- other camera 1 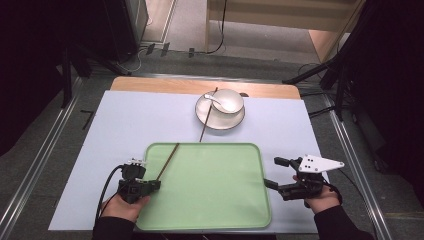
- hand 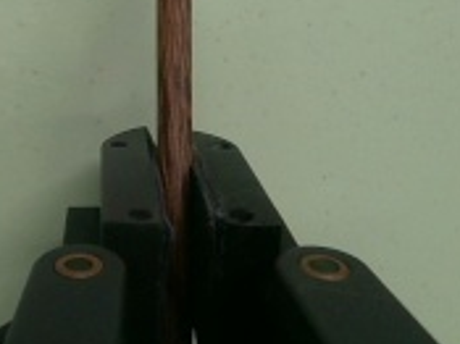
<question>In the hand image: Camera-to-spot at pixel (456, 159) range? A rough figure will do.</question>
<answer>6 inches</answer>
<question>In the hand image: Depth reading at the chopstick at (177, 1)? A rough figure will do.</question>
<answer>4 inches</answer>
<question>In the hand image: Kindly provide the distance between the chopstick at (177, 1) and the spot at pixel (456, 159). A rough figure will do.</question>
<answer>4 inches</answer>
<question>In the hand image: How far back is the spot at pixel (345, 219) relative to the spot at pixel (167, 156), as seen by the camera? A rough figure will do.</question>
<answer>2 inches</answer>
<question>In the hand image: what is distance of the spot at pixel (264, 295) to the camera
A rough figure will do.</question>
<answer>3 inches</answer>
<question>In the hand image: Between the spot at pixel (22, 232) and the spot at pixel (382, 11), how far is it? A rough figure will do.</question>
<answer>4 inches</answer>
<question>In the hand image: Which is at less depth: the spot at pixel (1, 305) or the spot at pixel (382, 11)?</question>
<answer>the spot at pixel (1, 305)</answer>
